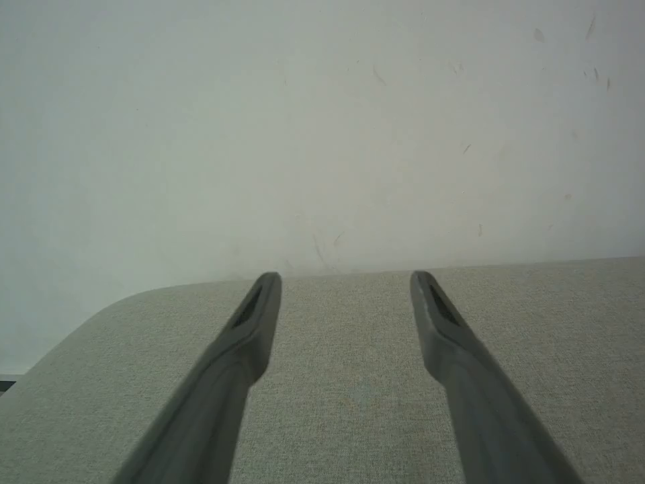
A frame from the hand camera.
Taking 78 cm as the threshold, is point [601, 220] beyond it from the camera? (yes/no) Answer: no
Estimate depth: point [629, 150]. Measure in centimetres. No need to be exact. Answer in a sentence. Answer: Measured from the camera, point [629, 150] is 39 cm away.
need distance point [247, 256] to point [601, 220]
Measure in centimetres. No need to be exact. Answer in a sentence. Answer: Taking depth into account, point [247, 256] and point [601, 220] are 56 cm apart.
